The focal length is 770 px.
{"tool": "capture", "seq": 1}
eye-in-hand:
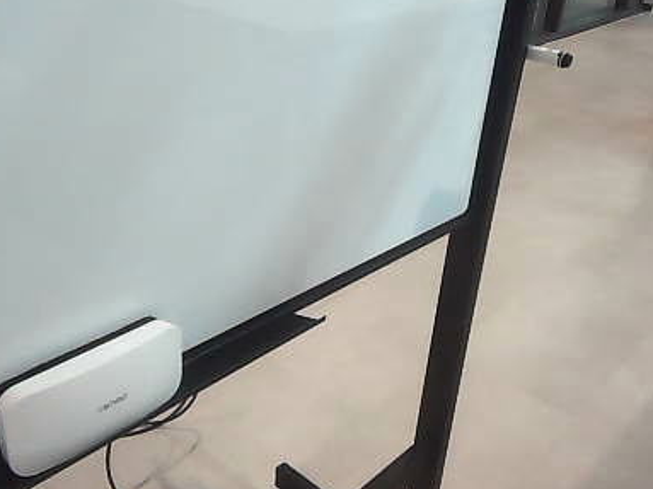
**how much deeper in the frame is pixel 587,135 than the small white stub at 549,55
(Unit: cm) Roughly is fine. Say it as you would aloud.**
two hundred forty-six centimetres

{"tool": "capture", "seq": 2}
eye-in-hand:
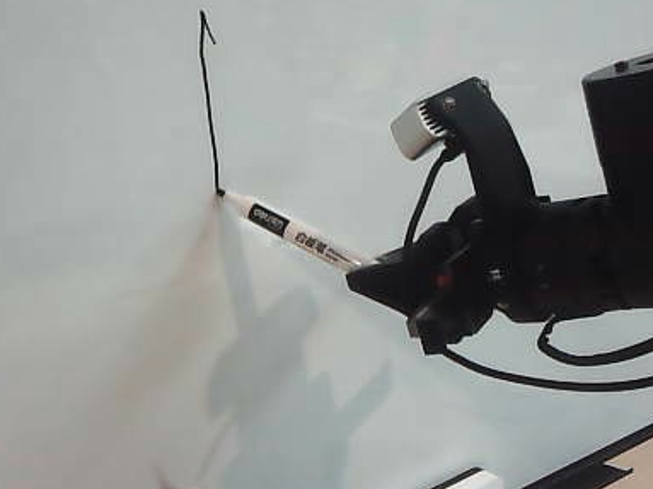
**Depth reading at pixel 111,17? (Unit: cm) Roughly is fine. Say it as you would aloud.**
forty-five centimetres

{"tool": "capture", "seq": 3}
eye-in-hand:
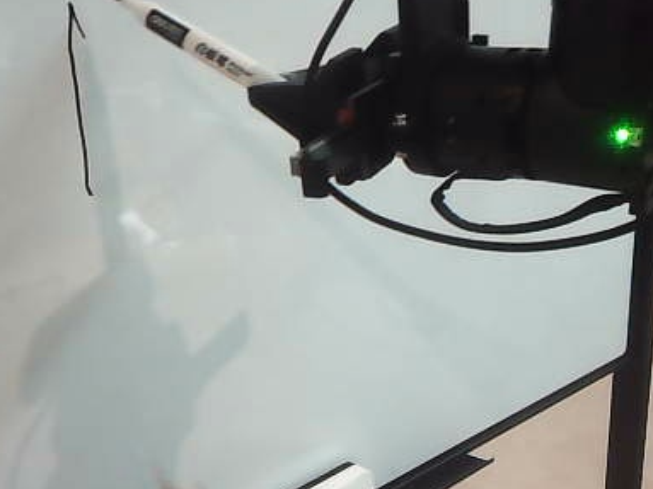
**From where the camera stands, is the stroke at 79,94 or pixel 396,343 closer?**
the stroke at 79,94

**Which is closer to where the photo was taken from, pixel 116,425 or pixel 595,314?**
pixel 116,425

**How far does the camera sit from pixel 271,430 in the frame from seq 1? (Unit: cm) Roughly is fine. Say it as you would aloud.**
one hundred fifty-two centimetres

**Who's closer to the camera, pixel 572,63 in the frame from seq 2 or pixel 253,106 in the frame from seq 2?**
pixel 253,106 in the frame from seq 2

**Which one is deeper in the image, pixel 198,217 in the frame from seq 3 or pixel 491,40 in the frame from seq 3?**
pixel 491,40 in the frame from seq 3

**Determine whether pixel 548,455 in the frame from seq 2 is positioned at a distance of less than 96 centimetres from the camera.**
yep

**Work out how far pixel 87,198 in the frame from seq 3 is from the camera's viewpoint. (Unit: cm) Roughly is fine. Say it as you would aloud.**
forty-nine centimetres

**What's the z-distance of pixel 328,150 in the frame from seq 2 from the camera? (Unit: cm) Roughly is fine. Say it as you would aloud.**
fifty-four centimetres

